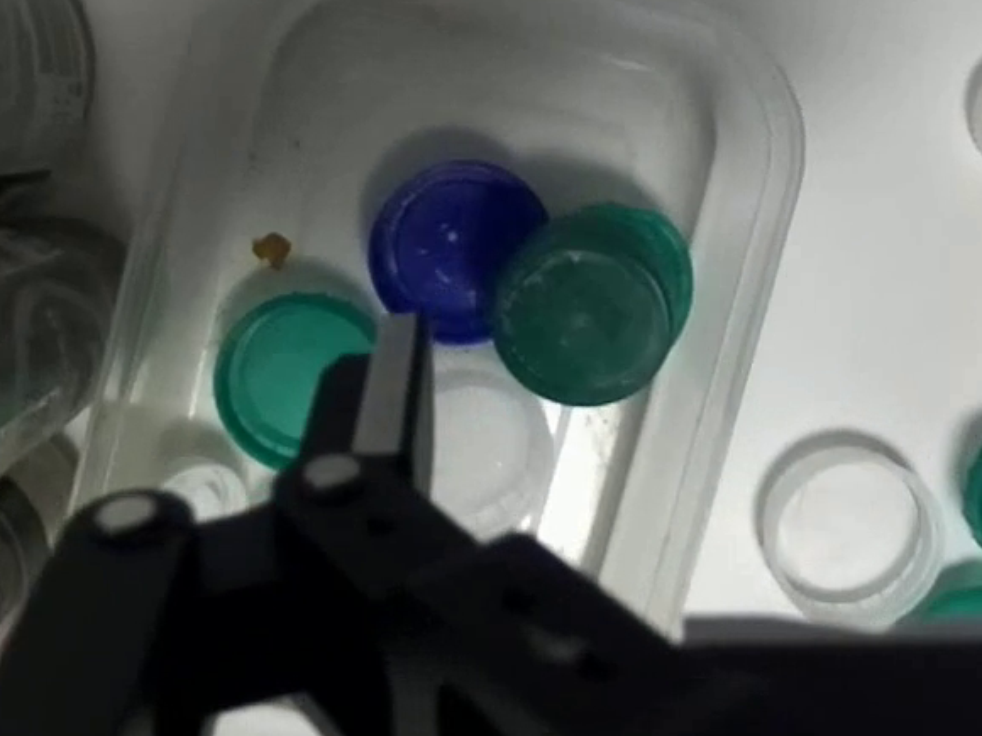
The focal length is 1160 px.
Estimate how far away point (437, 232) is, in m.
0.25
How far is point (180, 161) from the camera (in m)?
0.26
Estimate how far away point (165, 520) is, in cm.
11.0
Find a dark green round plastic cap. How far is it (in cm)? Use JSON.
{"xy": [302, 330], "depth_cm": 25.4}
